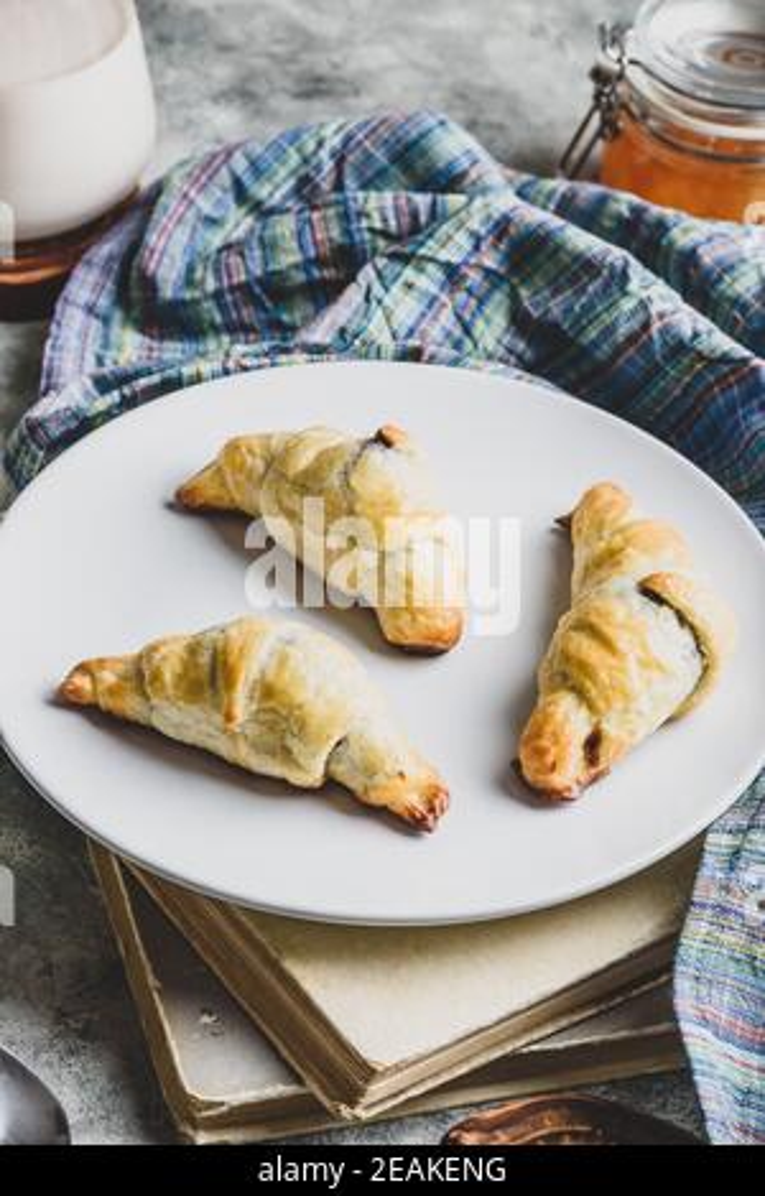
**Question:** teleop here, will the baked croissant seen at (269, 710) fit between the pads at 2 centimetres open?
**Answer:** No

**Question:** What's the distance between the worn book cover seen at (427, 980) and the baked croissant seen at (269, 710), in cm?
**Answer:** 9.8

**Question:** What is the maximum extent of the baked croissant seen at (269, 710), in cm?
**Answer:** 12.3

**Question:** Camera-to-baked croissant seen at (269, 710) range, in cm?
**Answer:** 84.4

